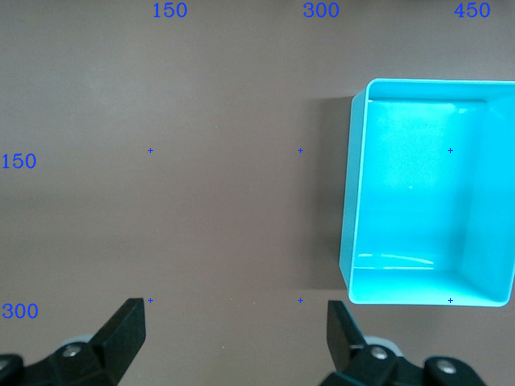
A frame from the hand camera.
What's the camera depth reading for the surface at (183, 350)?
23.5in

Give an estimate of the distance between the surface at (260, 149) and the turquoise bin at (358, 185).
6.8in

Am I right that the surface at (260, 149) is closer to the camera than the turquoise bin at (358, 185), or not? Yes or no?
no

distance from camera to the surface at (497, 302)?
18.2in

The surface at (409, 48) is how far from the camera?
19.2in

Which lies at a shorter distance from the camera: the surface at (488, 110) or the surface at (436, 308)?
the surface at (488, 110)

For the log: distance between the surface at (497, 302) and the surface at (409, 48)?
16.2in

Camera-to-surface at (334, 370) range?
23.5in

